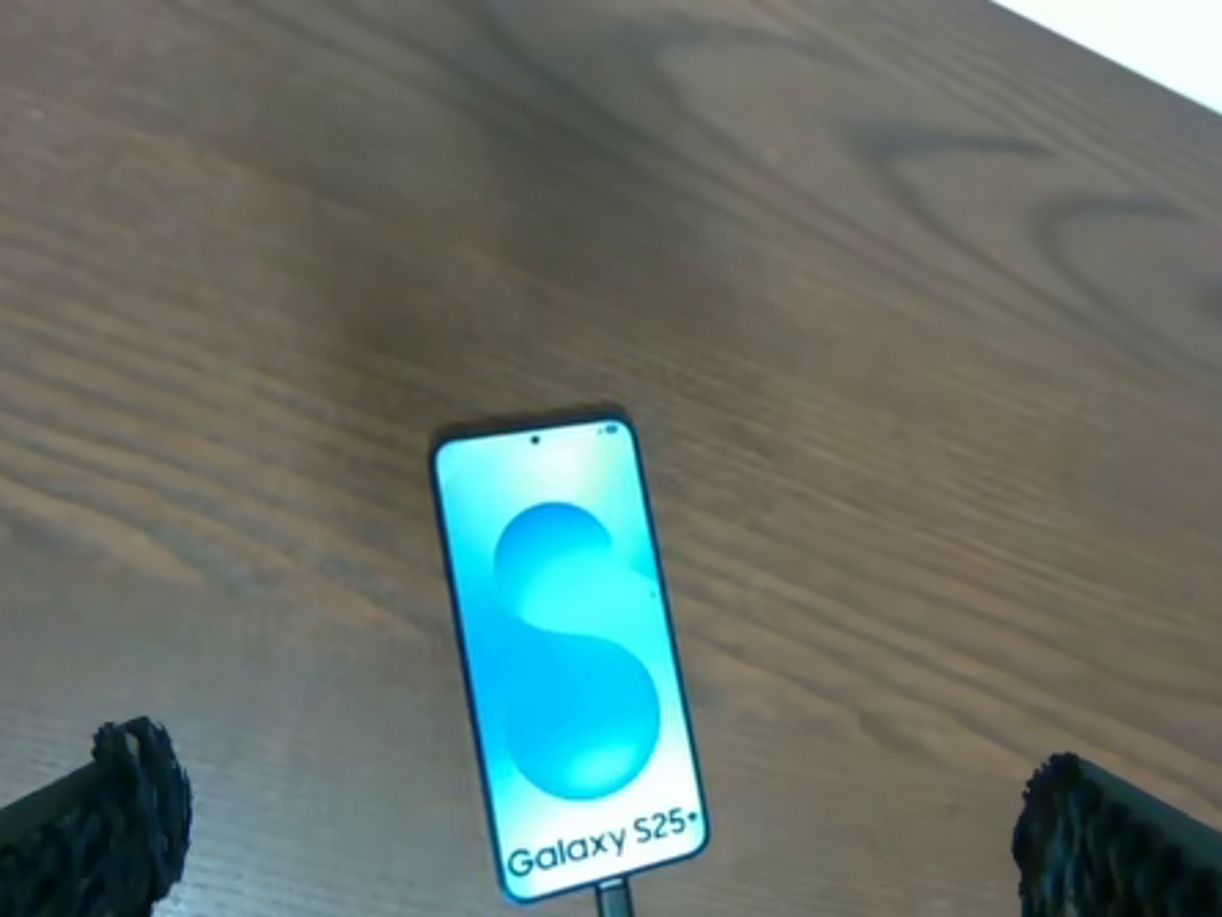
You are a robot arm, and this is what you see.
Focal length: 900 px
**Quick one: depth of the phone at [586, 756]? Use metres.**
0.304

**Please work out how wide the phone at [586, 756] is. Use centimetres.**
7.4

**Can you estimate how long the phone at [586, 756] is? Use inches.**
6.3

